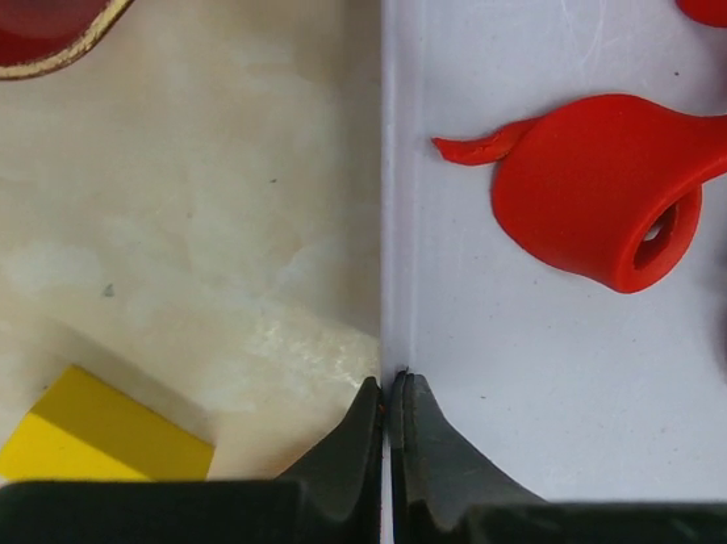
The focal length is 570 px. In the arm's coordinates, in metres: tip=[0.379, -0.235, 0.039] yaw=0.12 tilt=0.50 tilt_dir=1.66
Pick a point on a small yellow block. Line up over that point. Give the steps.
Small yellow block: pixel (87, 436)
Spot straight below the gripper: (396, 357)
Error right in the picture ≈ -0.082 m
Error up in the picture ≈ -0.012 m
Picture right, in the arm's axes = (cos(yaw), sin(yaw)) = (cos(0.12), sin(0.12)) = (0.993, 0.120)
Picture up, in the arm's axes = (-sin(yaw), cos(yaw)) = (-0.120, 0.993)
Move = error right × picture right + error up × picture up = -0.082 × (0.993, 0.120) + (-0.012) × (-0.120, 0.993) = (-0.080, -0.022) m
Target = tip + move = (0.379, -0.235) + (-0.080, -0.022) = (0.299, -0.257) m
Distance to move = √((-0.080)² + (-0.022)²) = 0.083 m
Lined up already (within 0.02 m)? 0.083 ≥ 0.02, so no
